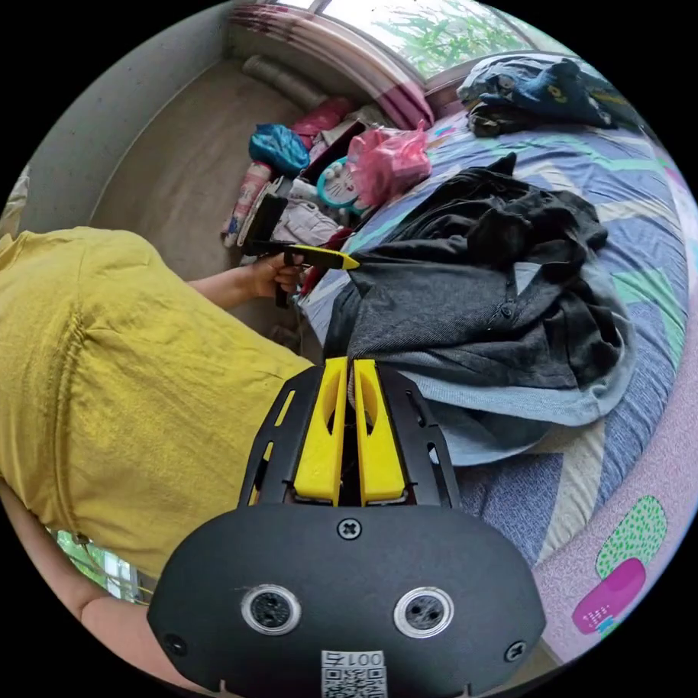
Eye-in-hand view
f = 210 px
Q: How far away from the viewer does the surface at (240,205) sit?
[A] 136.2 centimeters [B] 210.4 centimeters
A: [A] 136.2 centimeters
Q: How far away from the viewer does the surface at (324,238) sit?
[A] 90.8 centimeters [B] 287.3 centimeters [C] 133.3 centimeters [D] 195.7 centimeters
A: [A] 90.8 centimeters
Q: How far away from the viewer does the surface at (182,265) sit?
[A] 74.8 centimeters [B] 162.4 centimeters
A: [B] 162.4 centimeters
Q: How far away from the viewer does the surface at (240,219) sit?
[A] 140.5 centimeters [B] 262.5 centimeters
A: [A] 140.5 centimeters
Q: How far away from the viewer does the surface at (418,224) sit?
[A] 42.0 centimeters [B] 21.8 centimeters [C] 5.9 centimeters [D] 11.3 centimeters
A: [A] 42.0 centimeters
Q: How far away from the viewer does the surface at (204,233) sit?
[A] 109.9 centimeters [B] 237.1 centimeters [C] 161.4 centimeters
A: [C] 161.4 centimeters
